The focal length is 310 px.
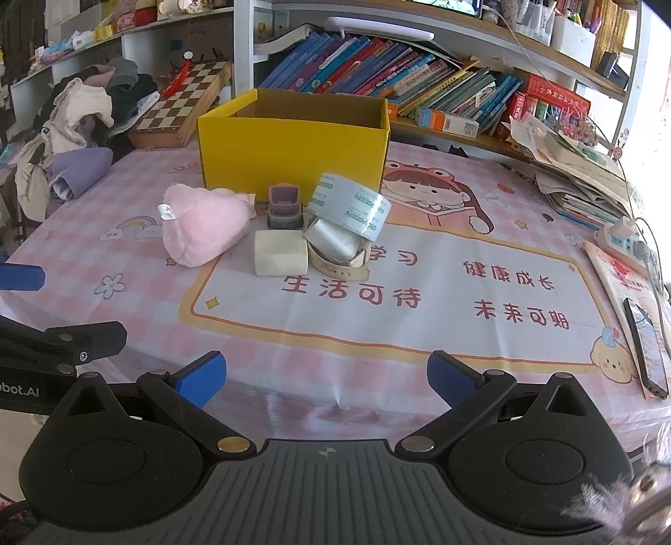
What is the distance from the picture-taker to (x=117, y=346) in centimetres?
13.7

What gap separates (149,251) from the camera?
0.33 metres

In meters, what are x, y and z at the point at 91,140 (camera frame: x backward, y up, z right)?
(-0.477, 0.292, -0.489)

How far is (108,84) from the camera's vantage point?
0.50 meters

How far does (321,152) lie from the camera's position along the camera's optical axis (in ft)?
1.14

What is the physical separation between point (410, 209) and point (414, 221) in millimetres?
32

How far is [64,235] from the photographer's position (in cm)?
34.3

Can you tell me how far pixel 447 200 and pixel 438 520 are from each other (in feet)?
1.58

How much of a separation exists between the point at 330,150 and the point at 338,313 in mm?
191

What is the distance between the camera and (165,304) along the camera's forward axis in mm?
273

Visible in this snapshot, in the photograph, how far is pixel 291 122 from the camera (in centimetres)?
32.5

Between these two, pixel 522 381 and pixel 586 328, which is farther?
pixel 586 328

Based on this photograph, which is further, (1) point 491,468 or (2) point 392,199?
(2) point 392,199

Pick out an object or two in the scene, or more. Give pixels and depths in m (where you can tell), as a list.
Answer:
- pink plush toy (206, 224): 0.275 m
- power strip (625, 239)
- tape roll (350, 208): 0.292 m
- shelf (399, 80): 0.612 m
- phone (646, 348)
- silver spool (336, 241): 0.302 m

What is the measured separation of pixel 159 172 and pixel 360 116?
1.200ft

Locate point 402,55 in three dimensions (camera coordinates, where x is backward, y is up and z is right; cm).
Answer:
(-56.8, 51.1, 18.0)

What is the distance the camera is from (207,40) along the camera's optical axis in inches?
29.40

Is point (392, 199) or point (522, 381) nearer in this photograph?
point (522, 381)
